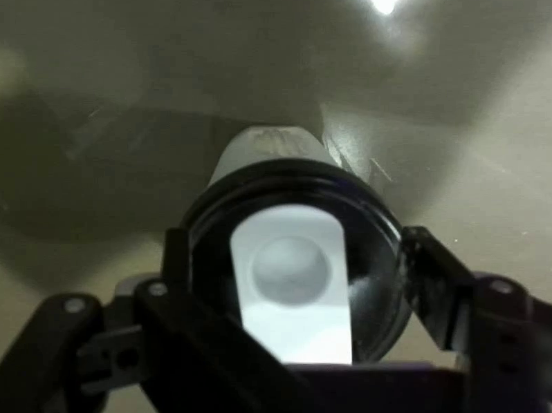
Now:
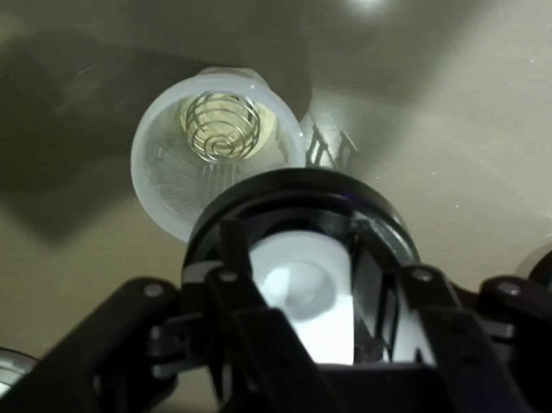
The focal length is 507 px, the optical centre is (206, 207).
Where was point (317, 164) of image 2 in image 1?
hidden
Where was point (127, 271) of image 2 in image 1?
hidden
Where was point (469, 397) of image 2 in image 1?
on the gripper
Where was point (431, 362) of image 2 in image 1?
on the gripper
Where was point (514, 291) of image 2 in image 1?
on the gripper
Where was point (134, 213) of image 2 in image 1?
hidden
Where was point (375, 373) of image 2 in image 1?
on the gripper
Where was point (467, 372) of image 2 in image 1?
on the gripper
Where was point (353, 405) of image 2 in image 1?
on the gripper
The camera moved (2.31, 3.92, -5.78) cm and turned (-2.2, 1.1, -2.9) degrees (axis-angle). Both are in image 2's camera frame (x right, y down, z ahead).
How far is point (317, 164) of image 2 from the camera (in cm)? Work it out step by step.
In image 1: hidden, so can't triangulate
Depth by eye ≈ 39.2 cm
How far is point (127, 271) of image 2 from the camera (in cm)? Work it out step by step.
In image 1: hidden, so can't triangulate
Depth by eye ≈ 44.6 cm
